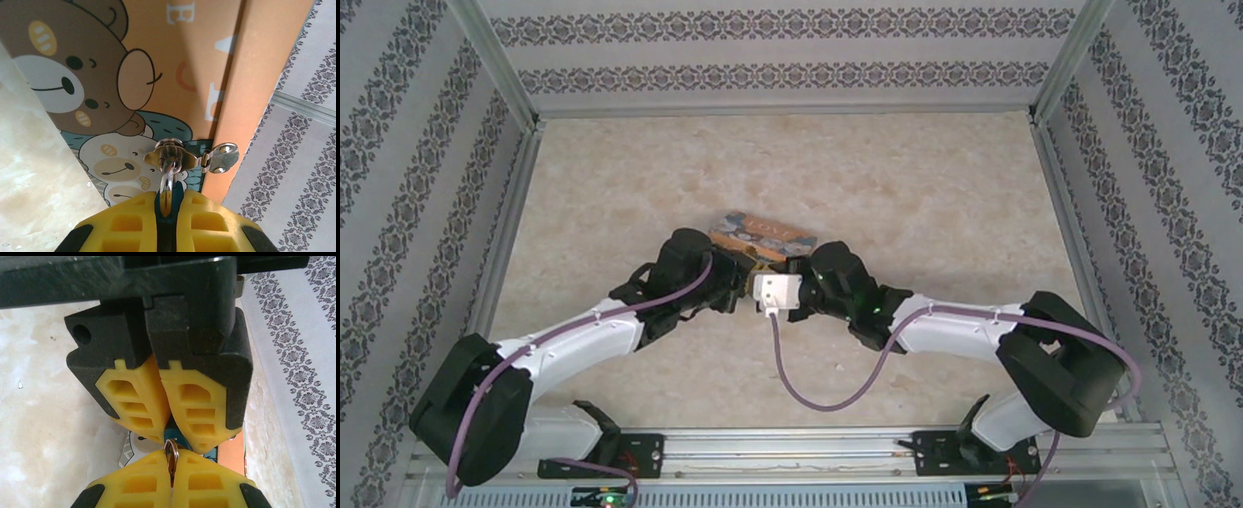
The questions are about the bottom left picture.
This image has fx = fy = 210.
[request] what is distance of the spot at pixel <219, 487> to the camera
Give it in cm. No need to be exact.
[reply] Around 7 cm.
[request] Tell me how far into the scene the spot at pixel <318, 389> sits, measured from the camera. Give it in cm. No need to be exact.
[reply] Around 50 cm.
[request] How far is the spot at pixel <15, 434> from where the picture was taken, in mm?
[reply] Around 156 mm.
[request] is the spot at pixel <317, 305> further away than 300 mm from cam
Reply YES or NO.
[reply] YES.
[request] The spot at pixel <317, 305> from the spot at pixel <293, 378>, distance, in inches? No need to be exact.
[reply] Around 8 in.
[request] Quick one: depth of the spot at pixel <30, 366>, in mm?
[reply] Around 181 mm.
